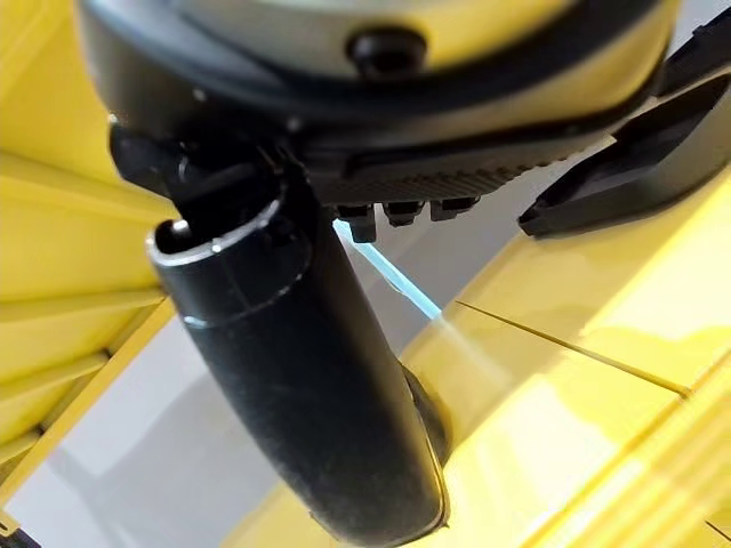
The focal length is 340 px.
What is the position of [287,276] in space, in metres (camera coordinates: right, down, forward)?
(-0.014, -0.002, 0.063)

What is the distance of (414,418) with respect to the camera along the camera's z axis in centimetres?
8.7

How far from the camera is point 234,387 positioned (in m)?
0.07

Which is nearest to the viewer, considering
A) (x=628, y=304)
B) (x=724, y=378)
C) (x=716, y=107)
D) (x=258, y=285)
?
(x=258, y=285)

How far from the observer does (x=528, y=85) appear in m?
0.05

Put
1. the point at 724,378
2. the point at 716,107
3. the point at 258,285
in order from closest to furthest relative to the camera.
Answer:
the point at 258,285 < the point at 724,378 < the point at 716,107

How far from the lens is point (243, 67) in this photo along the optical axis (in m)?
0.05

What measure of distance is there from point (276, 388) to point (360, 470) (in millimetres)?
28

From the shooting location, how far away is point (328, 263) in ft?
0.22

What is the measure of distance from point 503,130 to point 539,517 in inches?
7.60

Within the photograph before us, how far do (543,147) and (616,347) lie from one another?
197mm

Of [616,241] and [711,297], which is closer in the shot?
[711,297]

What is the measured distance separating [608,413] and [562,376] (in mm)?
42

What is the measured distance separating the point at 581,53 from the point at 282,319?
0.199ft

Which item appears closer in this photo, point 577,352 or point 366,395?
point 366,395

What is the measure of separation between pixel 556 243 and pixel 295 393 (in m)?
0.40

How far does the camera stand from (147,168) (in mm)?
60

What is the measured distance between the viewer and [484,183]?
0.241 ft

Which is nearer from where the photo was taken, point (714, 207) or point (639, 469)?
point (639, 469)

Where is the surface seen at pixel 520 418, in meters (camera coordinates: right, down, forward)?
(0.102, 0.087, 0.226)

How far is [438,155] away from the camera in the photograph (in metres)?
0.06

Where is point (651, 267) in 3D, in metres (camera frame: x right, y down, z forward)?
(0.193, -0.012, 0.231)

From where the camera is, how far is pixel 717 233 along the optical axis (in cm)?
20.6
